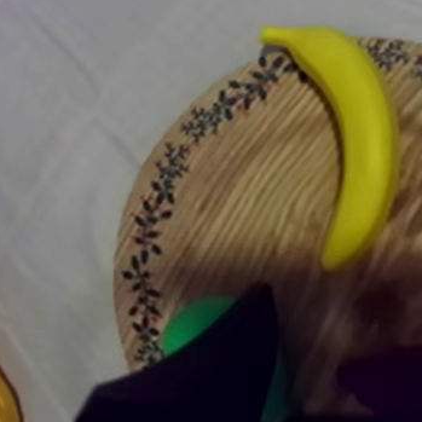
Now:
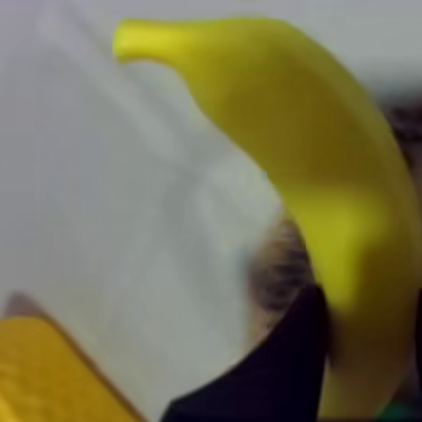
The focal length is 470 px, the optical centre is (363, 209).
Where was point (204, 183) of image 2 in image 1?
[105, 124]
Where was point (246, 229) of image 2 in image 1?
[132, 158]
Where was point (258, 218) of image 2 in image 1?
[143, 148]
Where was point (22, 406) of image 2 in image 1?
out of view
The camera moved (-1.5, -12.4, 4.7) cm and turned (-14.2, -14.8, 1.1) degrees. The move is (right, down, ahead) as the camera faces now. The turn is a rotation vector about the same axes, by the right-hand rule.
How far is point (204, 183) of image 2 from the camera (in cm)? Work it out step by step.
In image 1: (105, 124)
Lens distortion: too large to triangulate
Depth by eye ≈ 27.6 cm
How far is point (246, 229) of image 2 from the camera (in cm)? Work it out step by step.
In image 1: (132, 158)
Lens distortion: too large to triangulate
Depth by eye ≈ 27.3 cm
